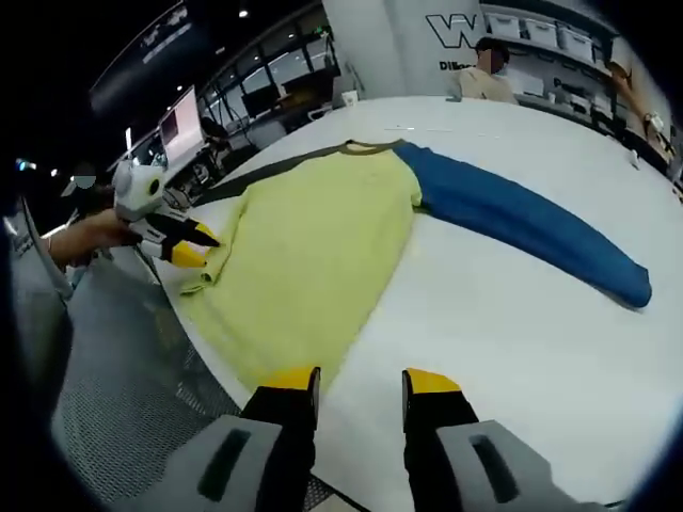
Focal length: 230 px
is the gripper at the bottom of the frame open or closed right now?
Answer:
open, nothing between the jaws
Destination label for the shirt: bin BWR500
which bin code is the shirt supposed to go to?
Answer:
The shirt goes to bin BWR500.
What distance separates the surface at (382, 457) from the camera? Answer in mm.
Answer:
about 102 mm
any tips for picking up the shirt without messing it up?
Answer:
pinch the fabric edge, lift gently
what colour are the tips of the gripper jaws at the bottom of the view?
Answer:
The jaw tips are yellow and black.
